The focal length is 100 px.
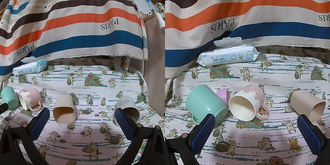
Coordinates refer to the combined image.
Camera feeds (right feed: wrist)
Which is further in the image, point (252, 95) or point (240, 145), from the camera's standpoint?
point (252, 95)

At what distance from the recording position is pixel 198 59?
0.31 m

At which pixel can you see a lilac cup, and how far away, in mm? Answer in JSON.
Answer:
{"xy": [223, 94], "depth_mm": 304}

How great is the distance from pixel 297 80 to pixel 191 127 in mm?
397

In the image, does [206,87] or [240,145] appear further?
[206,87]

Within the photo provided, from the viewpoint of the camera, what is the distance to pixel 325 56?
448 mm

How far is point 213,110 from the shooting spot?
204mm

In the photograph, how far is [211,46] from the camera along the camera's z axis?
35.2 cm

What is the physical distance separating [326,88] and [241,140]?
1.384 feet

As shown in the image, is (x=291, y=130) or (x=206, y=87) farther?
(x=206, y=87)

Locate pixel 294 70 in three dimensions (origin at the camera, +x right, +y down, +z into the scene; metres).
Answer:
(0.173, -0.045, 0.328)

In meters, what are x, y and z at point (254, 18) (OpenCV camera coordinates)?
(0.023, -0.249, 0.313)

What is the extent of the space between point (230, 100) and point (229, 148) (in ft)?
0.42

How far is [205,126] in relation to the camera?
0.275 feet

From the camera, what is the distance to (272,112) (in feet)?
0.96

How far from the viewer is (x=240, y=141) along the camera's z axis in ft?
0.61

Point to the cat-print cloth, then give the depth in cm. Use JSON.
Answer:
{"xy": [272, 79], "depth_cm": 33.5}

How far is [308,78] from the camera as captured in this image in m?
0.33

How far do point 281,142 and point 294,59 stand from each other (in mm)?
355
